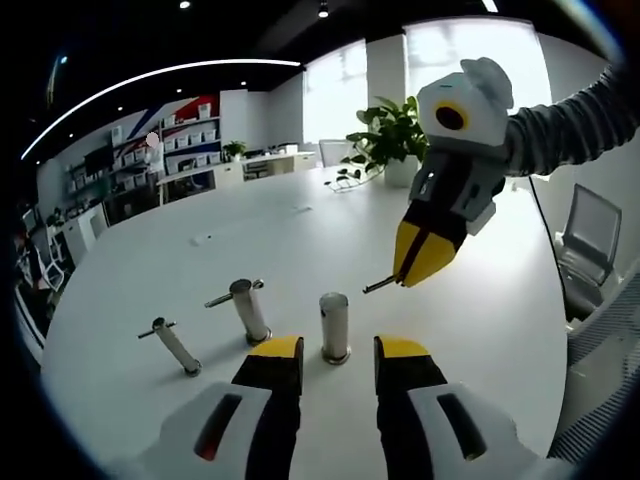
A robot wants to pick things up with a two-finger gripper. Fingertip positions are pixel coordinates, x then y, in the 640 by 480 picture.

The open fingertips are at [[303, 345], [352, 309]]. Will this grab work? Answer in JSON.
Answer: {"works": true}

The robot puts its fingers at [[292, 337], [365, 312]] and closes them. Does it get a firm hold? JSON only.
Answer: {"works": true}

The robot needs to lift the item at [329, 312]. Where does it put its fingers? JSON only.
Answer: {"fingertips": [[307, 330], [361, 329]]}

